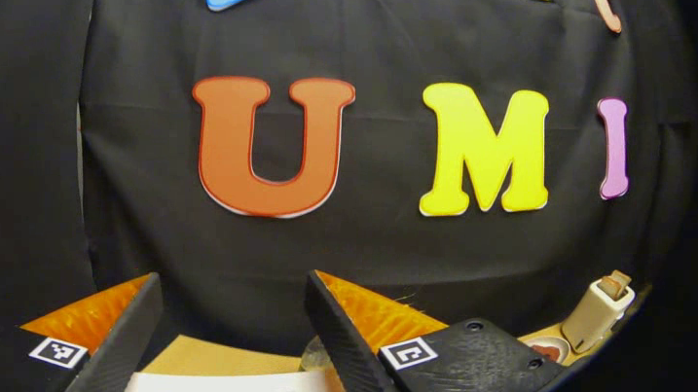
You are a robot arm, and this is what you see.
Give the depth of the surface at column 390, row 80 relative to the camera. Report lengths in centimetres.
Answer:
~58.3 cm
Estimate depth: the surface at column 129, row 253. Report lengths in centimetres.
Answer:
~57.2 cm
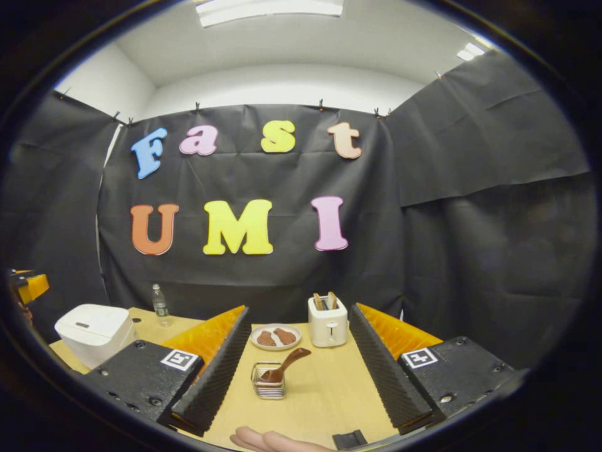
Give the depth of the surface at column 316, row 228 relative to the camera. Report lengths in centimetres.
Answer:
~97.6 cm
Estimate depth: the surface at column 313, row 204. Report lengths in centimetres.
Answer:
~99.2 cm
